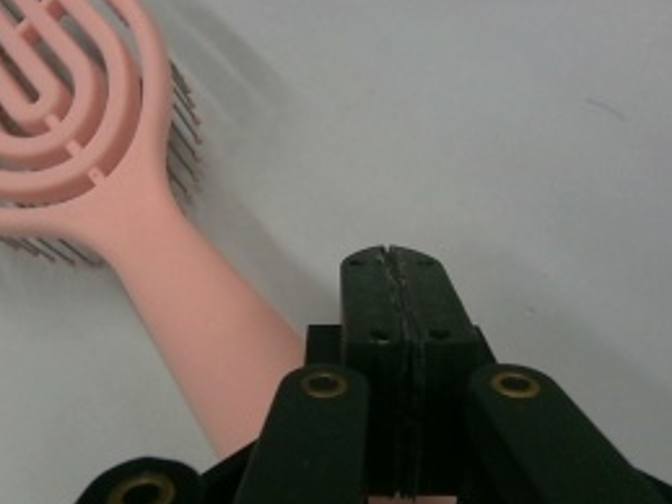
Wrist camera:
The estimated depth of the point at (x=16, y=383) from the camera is five inches.
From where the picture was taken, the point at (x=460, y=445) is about three inches away.
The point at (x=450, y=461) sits three inches from the camera.
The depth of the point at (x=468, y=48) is seven inches.
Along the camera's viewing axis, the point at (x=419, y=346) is three inches out.
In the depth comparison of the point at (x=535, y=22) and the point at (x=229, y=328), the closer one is the point at (x=229, y=328).
